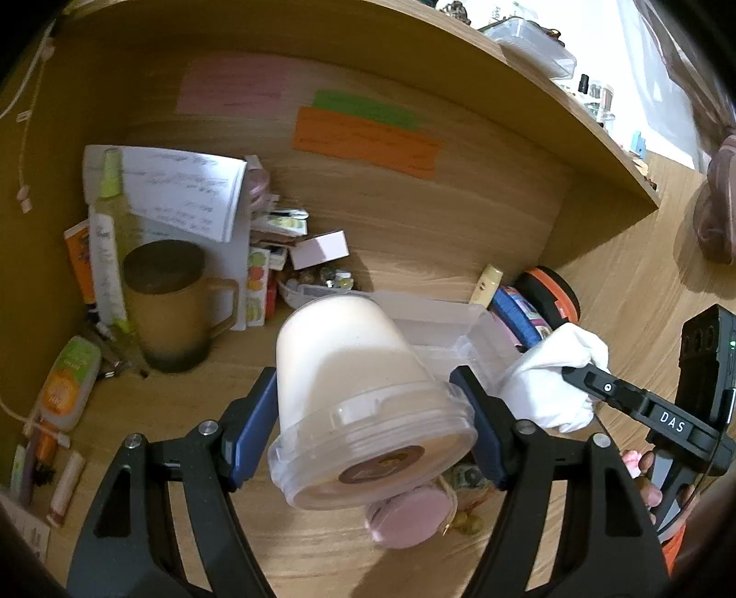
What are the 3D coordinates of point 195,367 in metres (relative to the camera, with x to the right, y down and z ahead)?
(-0.187, 0.076, 0.260)

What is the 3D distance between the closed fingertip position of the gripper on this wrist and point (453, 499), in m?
0.137

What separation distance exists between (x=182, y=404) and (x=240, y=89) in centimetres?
37.6

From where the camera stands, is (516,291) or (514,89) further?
(516,291)

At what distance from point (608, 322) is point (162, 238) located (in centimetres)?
66.0

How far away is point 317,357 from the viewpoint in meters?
0.086

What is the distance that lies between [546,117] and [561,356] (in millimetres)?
253

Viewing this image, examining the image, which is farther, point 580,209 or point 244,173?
point 580,209

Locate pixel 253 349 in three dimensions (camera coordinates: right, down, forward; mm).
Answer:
(-134, 61, 310)

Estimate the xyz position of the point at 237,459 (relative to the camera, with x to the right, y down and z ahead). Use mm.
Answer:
(-36, 44, 62)

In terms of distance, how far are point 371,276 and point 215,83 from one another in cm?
39.0

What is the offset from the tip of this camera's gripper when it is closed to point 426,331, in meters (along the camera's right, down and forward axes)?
(0.083, 0.013, 0.262)

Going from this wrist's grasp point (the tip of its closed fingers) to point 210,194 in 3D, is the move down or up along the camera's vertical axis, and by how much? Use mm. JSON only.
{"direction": "up", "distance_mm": 117}

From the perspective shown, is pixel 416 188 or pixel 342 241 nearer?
pixel 342 241

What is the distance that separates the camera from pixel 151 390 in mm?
212

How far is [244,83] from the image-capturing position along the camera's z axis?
262 mm

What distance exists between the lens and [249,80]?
0.262m

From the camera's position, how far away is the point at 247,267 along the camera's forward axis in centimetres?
28.6

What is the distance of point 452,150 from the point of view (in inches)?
14.89

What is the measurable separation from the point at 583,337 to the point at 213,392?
0.325m

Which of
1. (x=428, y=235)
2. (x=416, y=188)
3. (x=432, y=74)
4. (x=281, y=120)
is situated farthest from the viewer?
(x=428, y=235)

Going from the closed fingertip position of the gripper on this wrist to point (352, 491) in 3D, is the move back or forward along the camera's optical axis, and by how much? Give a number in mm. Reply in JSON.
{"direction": "back", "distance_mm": 51}

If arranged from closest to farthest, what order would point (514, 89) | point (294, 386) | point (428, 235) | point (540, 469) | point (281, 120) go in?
point (540, 469) < point (294, 386) < point (514, 89) < point (281, 120) < point (428, 235)

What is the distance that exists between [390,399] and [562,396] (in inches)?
6.25

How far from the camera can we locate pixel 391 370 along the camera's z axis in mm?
80

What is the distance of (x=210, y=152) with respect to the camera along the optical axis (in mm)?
304

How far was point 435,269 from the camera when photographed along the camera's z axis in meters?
0.494
